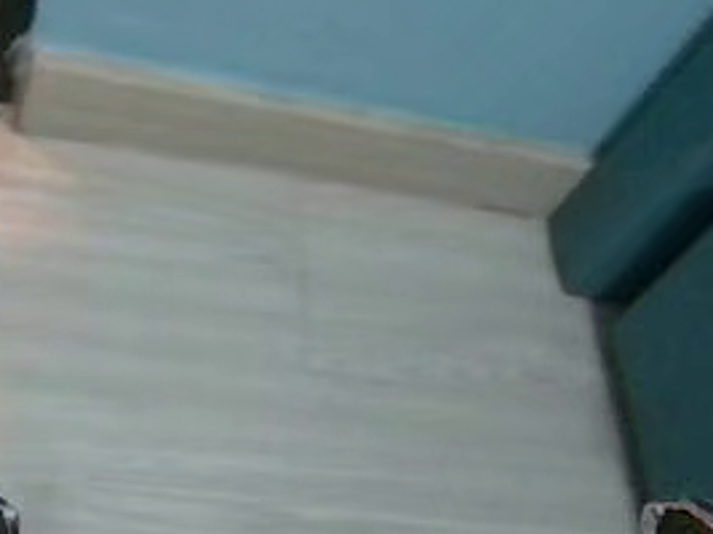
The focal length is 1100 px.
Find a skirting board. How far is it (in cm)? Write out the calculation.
Position in the image: (73, 97)
Edges: (19, 89), (575, 179)
Apparent size = sqrt((575 - 19)^2 + (179 - 89)^2) = 563 px
Physical size ≈ 47.1 cm
Depth = focal length * physical size / apparent size = 1100 * 47.1 / 563 = 92.0 cm
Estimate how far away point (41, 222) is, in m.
0.830
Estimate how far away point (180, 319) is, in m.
0.820
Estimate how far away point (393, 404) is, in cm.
83.8
